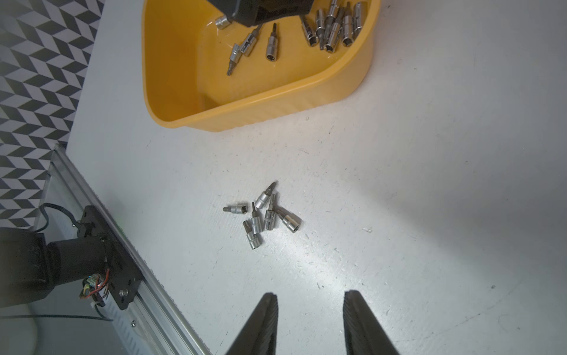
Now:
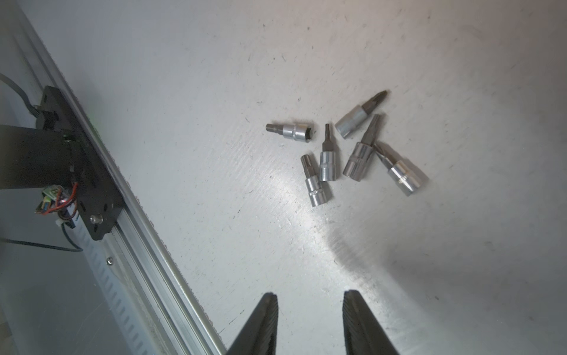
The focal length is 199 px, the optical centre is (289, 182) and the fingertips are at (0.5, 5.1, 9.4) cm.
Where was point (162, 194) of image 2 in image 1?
[168, 263]
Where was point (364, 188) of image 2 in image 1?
[276, 233]
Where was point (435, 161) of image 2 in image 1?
[304, 211]
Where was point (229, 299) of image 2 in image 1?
[217, 326]
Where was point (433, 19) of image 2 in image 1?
[288, 146]
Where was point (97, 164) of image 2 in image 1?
[122, 252]
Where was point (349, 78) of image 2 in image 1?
[259, 177]
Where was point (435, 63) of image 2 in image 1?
[293, 165]
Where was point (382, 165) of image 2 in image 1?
[280, 219]
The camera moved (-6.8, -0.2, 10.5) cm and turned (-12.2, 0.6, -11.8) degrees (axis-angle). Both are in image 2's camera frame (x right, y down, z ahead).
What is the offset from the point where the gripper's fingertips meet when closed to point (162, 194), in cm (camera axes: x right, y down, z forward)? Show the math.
In image 1: (168, 263)
Lens distortion: small
With the camera's turn undone = (168, 263) rotated by (12.2, -0.6, 11.8) degrees = (162, 193)
Shift in y = 193 - 194 = -1 px, too small to triangulate
Depth by eye ≈ 19.5 cm
Right of the camera ≈ -12.6 cm
Down from the camera ≈ 1.1 cm
From the fingertips = (right, down, depth) - fingertips = (-12.6, 1.1, 19.5) - (0.5, 5.1, 9.4) = (-13.1, -4.0, 10.1) cm
Is that point where the fingertips would close? no
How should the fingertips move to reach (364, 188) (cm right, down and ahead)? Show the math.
In image 1: (276, 233)
Lens distortion: small
With the camera's turn undone = (276, 233) rotated by (12.2, -0.6, 11.8) degrees = (269, 186)
Shift in x = 269 - 364 = -95 px
Pixels from centre = 269 - 289 = -20 px
Depth = (focal length · move right - pixels from centre · move ahead) / shift = (199 · (-6.8) - (-20) · 10.5) / (-95) = (-1353.2 - (-210)) / (-95) = -1143.2 / (-95) = 12.0 cm
Right of the camera = (x - centre x) · depth / focal length = (364 - 289) · 12.0 / 199 = 4.5 cm
Down from the camera = (y - centre y) · depth / focal length = (188 - 182) · 12.0 / 199 = 0.4 cm
From the fingertips = (right, down, depth) - fingertips = (4.5, 0.4, 12.0) - (0.5, 5.1, 9.4) = (4.0, -4.7, 2.6) cm
Is that point where the fingertips would close? no
